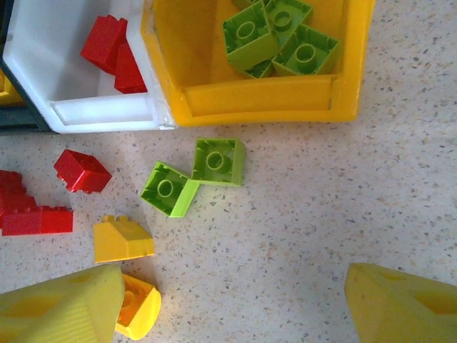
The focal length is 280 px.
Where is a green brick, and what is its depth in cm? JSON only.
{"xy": [219, 156], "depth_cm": 20.0}
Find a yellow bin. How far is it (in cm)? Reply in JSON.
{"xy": [207, 93], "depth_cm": 17.8}
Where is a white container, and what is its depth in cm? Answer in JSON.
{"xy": [46, 23], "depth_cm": 22.1}
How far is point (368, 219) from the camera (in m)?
0.176
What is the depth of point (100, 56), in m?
0.231
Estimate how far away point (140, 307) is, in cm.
19.4
